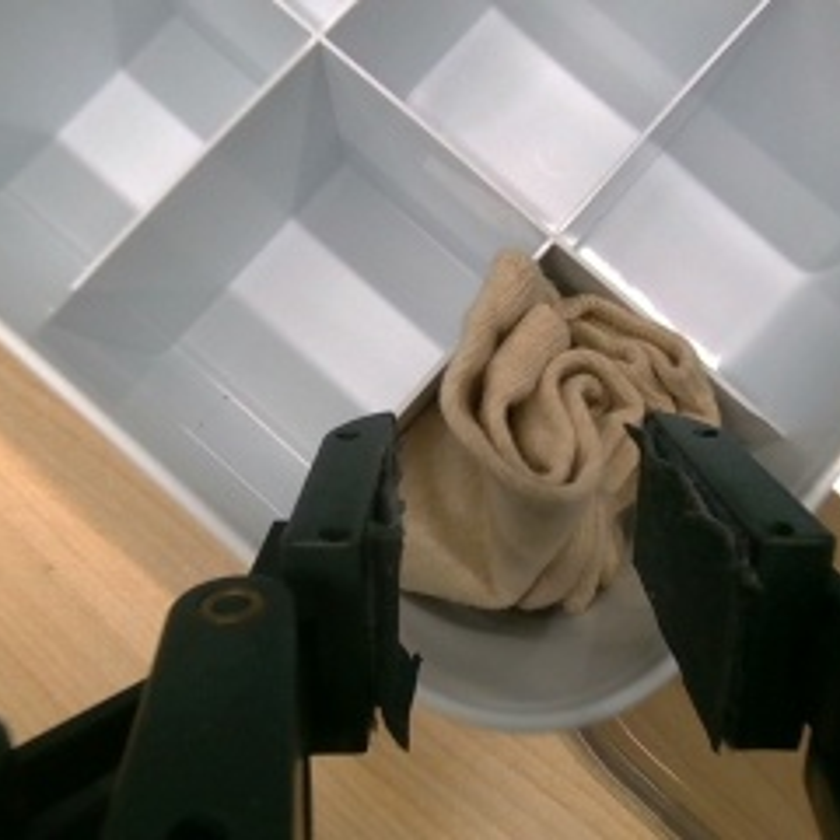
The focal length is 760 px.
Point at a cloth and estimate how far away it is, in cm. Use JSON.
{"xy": [519, 456], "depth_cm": 13.3}
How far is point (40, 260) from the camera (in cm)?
18.7
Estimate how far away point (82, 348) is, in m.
0.148
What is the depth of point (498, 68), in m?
0.206
